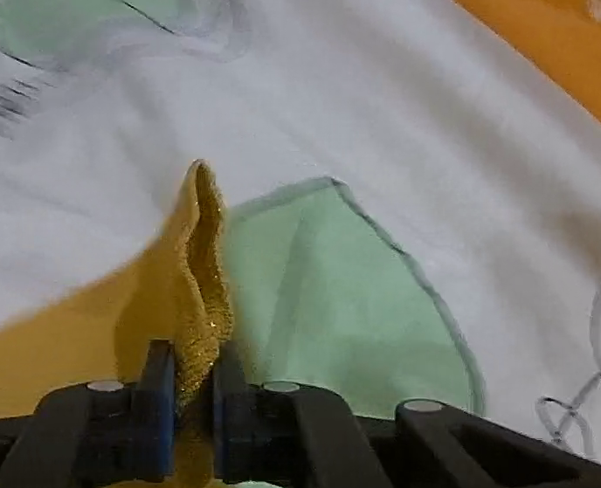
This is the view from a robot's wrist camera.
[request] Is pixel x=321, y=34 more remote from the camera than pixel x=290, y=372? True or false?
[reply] true
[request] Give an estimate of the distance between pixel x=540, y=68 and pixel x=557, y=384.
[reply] 141 mm
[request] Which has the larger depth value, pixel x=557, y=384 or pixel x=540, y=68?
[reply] pixel x=540, y=68
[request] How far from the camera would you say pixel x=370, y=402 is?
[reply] 185 mm
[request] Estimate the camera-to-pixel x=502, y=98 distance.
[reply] 259 mm
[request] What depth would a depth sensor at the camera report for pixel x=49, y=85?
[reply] 292 mm
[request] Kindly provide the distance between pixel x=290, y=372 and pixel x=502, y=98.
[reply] 148 mm
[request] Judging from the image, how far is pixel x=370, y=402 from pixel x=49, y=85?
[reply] 216 mm
